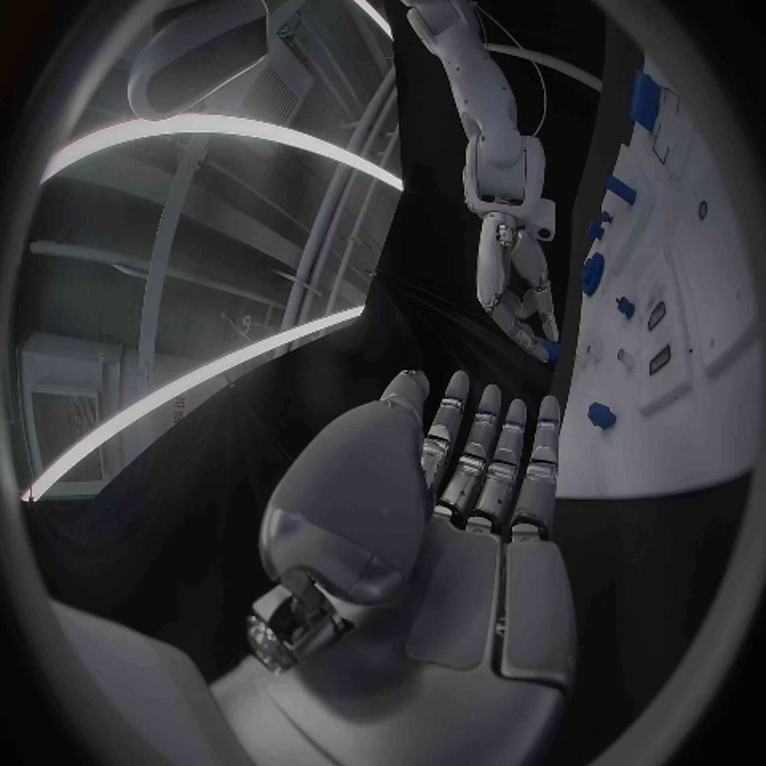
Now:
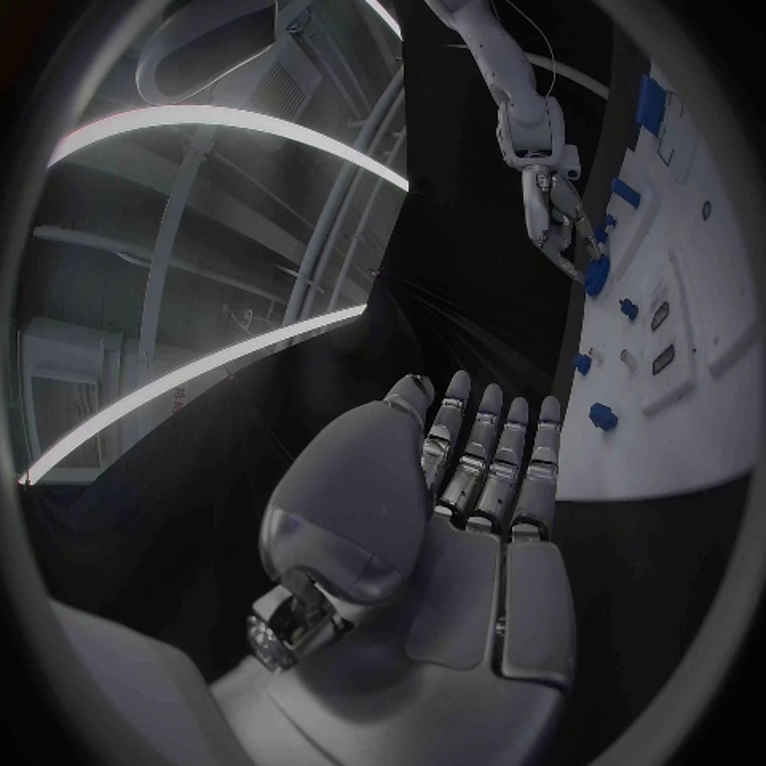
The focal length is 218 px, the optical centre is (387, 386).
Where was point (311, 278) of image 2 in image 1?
[309, 281]
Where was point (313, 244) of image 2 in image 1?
[310, 248]
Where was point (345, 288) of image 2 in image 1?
[343, 290]
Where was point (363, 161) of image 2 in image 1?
[357, 163]
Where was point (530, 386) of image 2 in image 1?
[530, 381]
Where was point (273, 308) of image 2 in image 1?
[271, 313]
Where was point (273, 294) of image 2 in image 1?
[271, 299]
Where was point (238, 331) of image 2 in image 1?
[237, 337]
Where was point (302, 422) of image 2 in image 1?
[304, 426]
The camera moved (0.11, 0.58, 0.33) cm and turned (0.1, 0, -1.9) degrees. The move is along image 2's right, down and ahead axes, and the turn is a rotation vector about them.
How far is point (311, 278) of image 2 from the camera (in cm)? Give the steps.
Match in image 1: (309, 281)
Lens distortion: too large to triangulate
Depth by eye ≈ 233.8 cm
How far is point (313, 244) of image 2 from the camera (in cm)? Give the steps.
Match in image 1: (310, 248)
Lens distortion: too large to triangulate
Depth by eye ≈ 215.1 cm
